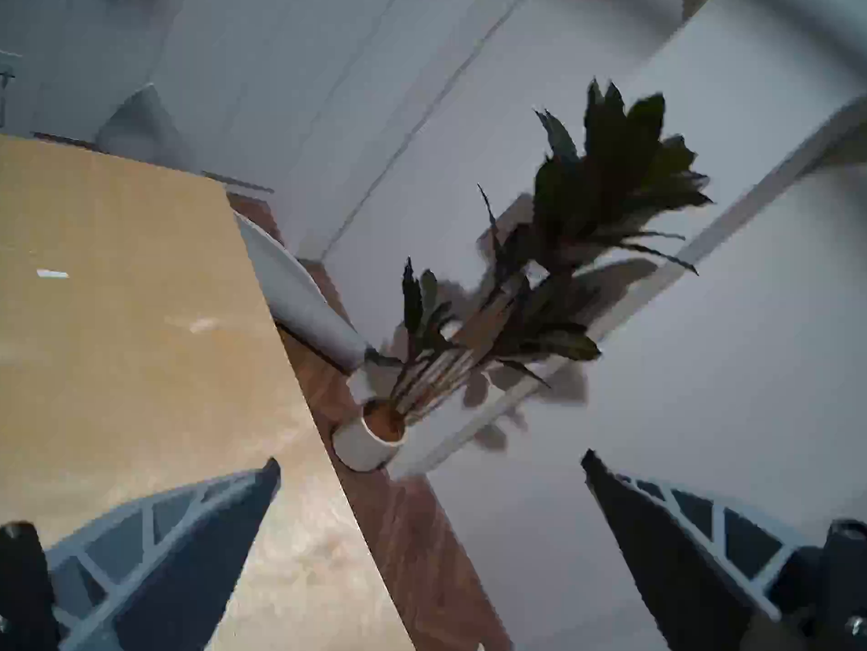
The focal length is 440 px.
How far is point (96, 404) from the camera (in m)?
0.523
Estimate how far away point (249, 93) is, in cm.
188.8
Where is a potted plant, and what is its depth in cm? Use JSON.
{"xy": [595, 199], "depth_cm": 99.7}
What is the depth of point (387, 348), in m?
1.831
